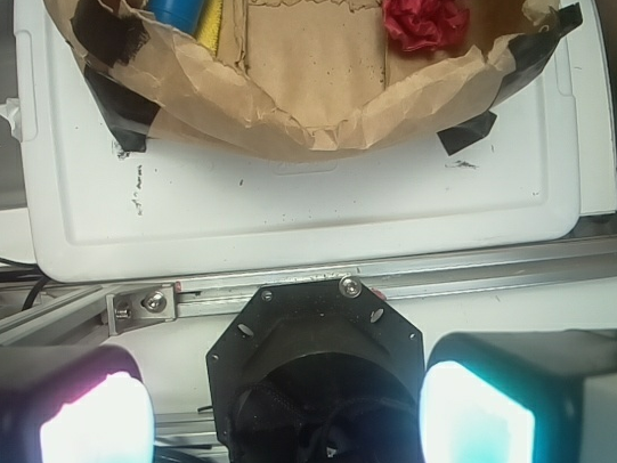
The white board at (301,203) sits 28.2 cm from the camera.
The camera is separated from the metal rail at (404,284) by 28.5 cm.
The spot at pixel (548,317) appears at a camera distance of 29.4 cm.
In camera coordinates, the spot at pixel (54,63) has a depth of 26.9 cm.
The photo places the spot at pixel (302,256) at a depth of 28.0 cm.
